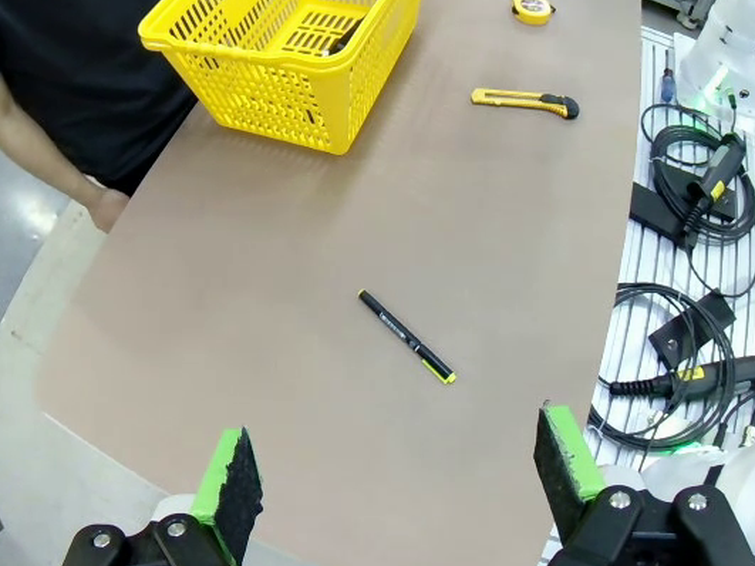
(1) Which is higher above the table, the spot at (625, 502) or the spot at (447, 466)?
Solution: the spot at (625, 502)
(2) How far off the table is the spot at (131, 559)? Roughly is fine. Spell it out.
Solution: forty centimetres
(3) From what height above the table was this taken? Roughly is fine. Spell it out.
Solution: fifty centimetres
